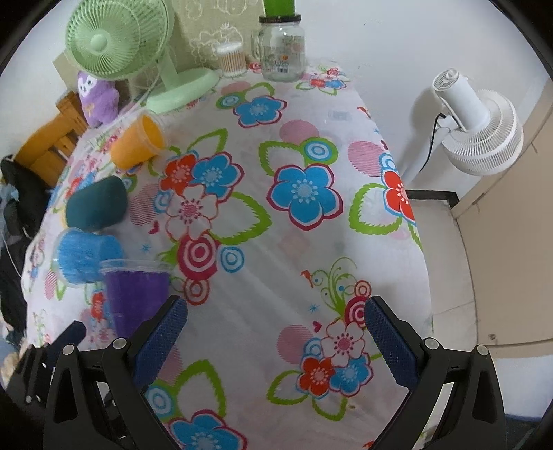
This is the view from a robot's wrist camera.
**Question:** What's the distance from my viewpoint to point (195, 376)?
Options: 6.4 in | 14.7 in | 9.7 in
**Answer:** 6.4 in

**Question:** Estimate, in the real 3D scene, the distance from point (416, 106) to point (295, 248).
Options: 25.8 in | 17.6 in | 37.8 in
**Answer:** 25.8 in

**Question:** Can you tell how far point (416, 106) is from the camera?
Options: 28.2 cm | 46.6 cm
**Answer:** 46.6 cm

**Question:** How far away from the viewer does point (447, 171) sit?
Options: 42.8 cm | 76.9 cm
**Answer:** 76.9 cm

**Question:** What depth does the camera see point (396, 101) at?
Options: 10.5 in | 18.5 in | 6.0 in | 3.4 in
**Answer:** 18.5 in

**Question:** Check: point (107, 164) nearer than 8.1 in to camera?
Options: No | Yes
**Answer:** No

